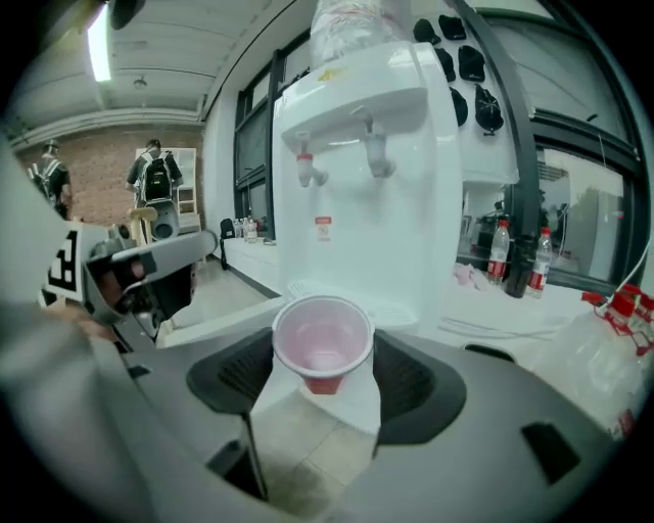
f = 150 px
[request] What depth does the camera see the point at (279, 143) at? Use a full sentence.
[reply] From the viewpoint of this photo, the point at (279, 143) is 0.243 metres away.
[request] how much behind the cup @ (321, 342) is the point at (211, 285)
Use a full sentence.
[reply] Seen from the camera, the point at (211, 285) lies further off than the cup @ (321, 342) by about 1.229 metres.
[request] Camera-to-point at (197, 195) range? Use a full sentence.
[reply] The camera depth at the point at (197, 195) is 2.208 metres.
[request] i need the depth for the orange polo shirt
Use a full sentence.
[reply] This photo doesn't show any orange polo shirt.
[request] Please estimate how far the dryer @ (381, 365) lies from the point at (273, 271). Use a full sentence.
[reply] I can't spot any dryer.
